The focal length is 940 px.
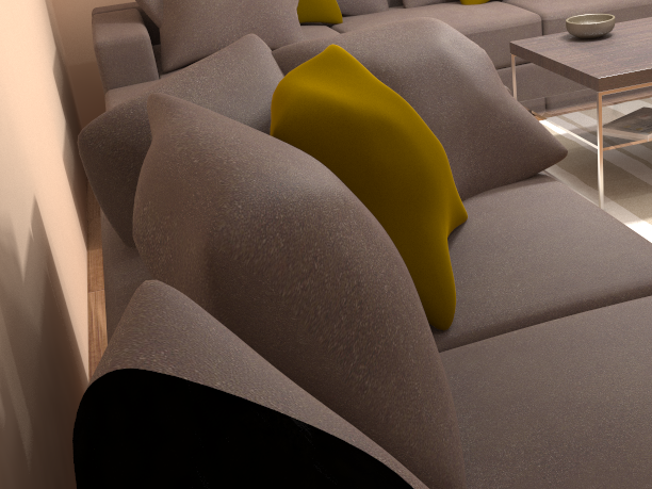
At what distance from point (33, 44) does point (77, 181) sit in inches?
31.3

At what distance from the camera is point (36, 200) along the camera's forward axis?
9.36ft

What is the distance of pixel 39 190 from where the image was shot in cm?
299

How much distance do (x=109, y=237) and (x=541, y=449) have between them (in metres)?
1.10

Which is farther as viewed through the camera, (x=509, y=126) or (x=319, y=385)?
(x=509, y=126)

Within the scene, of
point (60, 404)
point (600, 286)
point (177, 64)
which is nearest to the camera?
point (600, 286)

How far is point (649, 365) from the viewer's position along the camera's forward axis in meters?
1.66

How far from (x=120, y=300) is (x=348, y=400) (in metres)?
0.63

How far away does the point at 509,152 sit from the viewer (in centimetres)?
264

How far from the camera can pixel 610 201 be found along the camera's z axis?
385cm

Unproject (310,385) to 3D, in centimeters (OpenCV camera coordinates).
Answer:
(-2, 20, 132)

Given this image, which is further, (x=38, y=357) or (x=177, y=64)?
(x=177, y=64)

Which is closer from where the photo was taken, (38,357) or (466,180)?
(38,357)

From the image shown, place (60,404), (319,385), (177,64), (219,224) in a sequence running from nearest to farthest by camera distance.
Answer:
(219,224) < (319,385) < (60,404) < (177,64)

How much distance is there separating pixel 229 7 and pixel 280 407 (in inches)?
158

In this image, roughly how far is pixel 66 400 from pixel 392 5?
386cm

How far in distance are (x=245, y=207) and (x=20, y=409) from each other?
871 millimetres

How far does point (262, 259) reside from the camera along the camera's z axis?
4.02 ft

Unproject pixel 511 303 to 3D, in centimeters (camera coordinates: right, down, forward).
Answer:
(40, 13, 201)

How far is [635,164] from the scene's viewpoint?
13.8ft

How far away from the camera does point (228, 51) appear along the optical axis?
94.3 inches

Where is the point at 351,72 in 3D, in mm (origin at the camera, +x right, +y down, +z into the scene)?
(59, -396, 2193)

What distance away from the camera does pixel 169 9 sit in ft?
15.6
